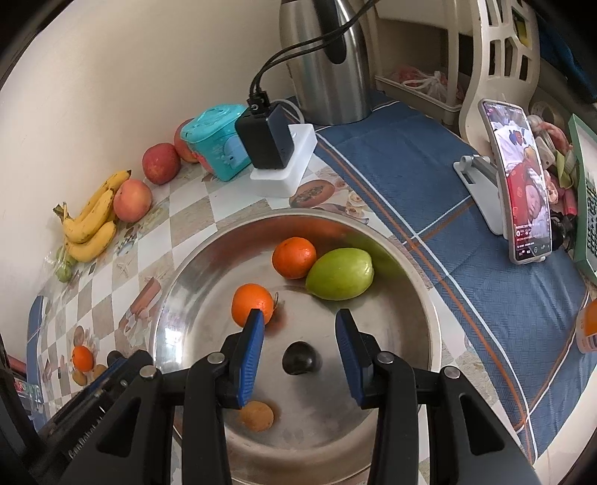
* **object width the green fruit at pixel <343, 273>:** 5.1 cm
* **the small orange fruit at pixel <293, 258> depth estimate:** 17.7 cm
